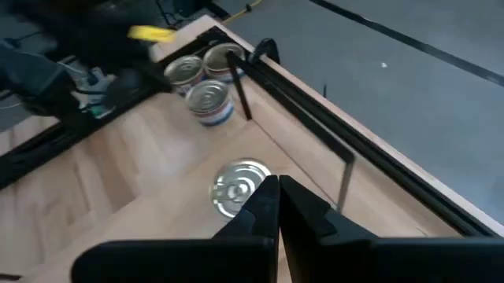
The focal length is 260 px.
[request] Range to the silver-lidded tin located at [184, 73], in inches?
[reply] 20.8 in
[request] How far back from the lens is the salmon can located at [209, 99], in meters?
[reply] 0.477 m
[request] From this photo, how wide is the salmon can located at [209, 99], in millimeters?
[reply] 78 mm
